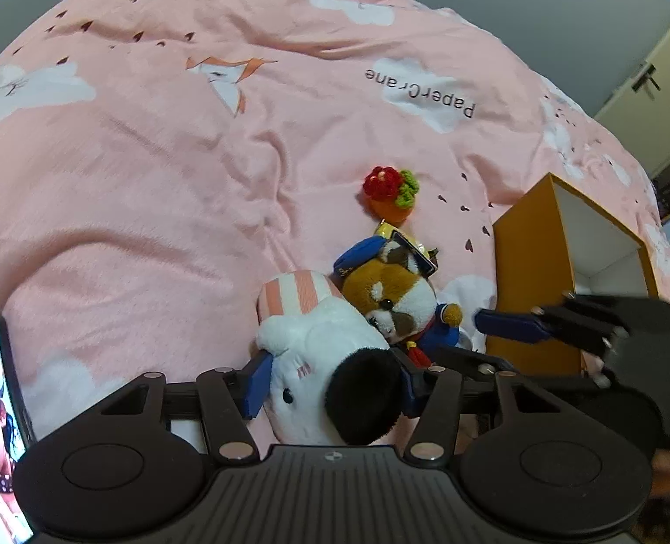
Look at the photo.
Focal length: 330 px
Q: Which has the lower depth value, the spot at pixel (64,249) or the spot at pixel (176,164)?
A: The spot at pixel (64,249).
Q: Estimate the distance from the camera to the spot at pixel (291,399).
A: 13.2 cm.
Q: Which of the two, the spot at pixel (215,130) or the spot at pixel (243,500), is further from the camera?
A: The spot at pixel (215,130).
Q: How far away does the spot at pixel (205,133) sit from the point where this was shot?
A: 22.3 cm.
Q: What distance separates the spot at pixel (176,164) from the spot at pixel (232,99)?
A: 13.5 cm.
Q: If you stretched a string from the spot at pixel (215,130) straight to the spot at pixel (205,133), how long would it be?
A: 1.4 cm.
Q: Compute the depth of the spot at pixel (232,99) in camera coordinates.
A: 28.2 cm.
